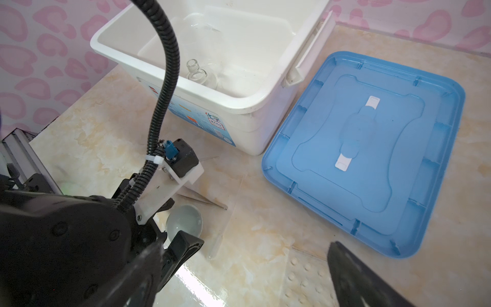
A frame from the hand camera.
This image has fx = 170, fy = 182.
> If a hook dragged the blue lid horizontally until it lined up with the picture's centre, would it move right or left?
left
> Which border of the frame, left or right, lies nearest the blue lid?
right
